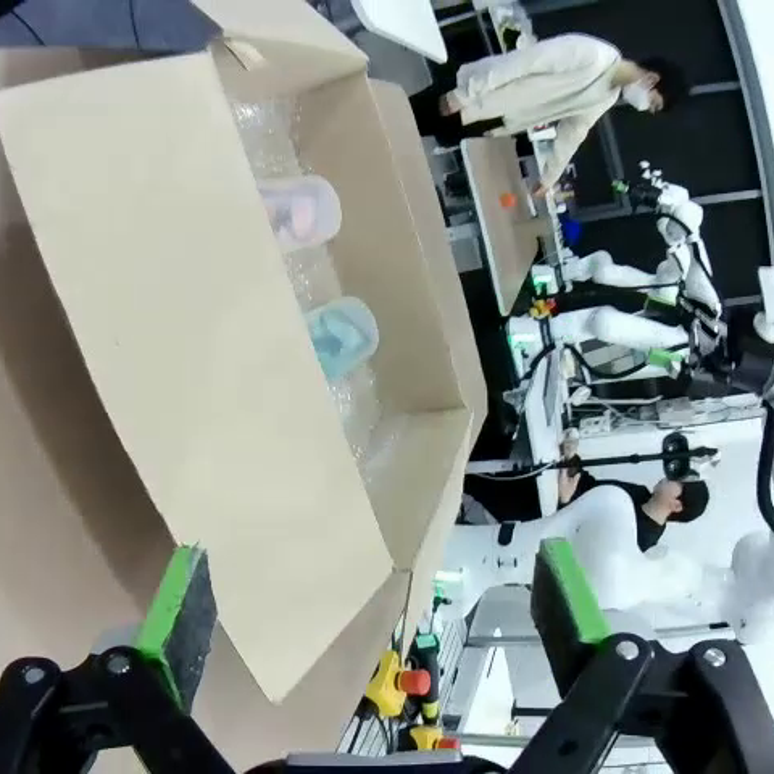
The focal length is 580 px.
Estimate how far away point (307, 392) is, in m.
0.321
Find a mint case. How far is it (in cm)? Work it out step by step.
Position in the image: (342, 337)
Endpoints: (328, 303), (359, 365)
Size in the image = √((359 − 328)² + (365 − 303)²) = 69 px
Real size ≈ 6.4 cm
Depth = focal length × real size ÷ size in the image = 580 × 6.4 ÷ 69 = 53.8 cm
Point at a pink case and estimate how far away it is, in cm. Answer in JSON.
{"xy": [299, 207], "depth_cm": 46.8}
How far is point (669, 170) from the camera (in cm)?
380.1
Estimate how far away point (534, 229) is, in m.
2.792
